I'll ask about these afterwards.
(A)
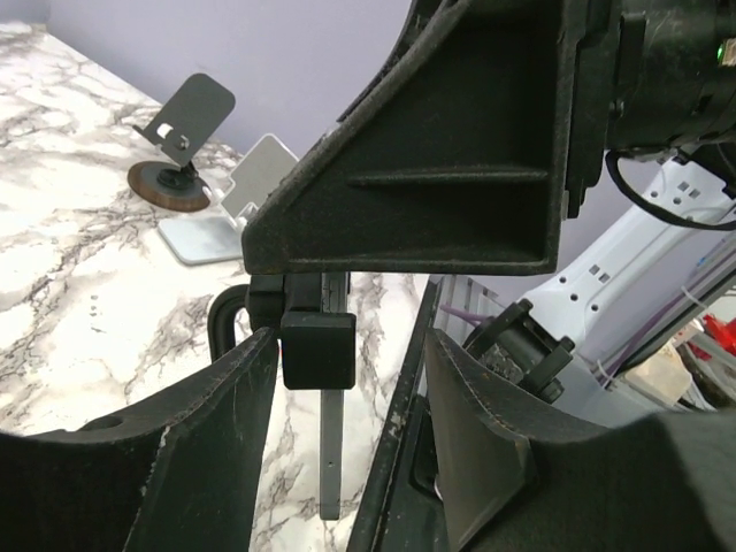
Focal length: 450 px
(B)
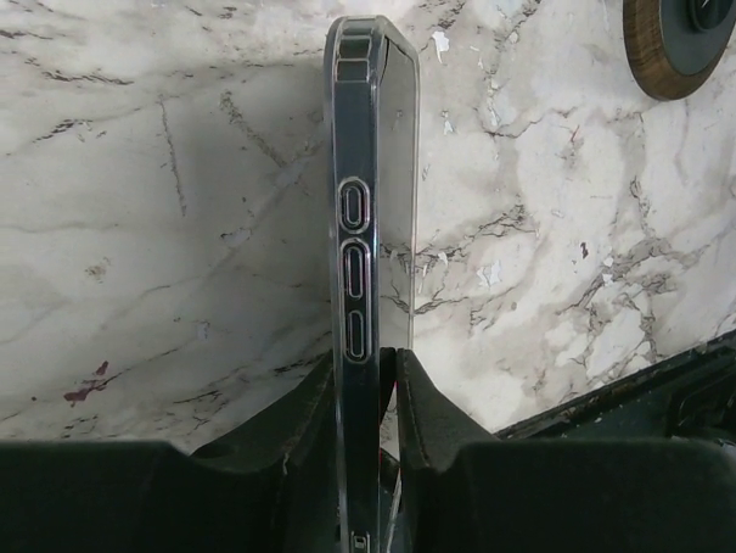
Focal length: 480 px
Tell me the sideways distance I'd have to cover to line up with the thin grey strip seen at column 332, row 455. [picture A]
Approximately 0.3 inches left.

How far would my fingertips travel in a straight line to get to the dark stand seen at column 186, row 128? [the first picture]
17.0 inches away.

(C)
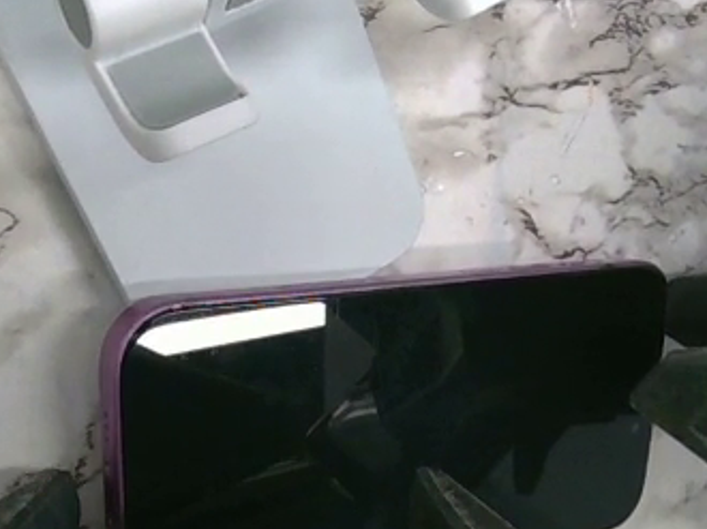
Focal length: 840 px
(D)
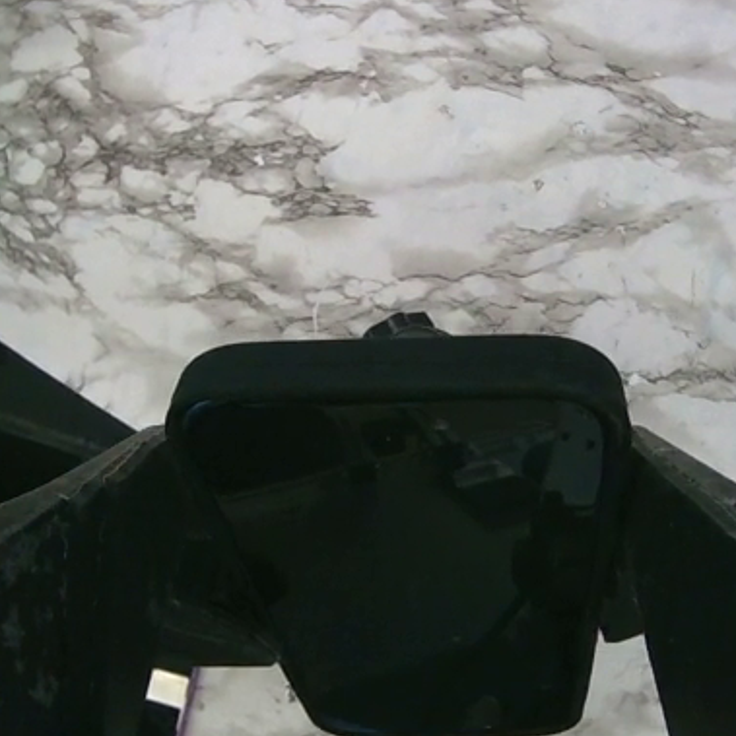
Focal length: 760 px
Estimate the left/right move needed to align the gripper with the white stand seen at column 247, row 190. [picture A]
4.9 inches left, approximately.

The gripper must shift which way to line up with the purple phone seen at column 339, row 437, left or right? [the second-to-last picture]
I'd say right.

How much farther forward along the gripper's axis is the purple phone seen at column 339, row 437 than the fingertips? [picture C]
Approx. 0.7 inches.

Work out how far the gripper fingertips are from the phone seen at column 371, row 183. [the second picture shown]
About 2.7 inches from the phone seen at column 371, row 183.

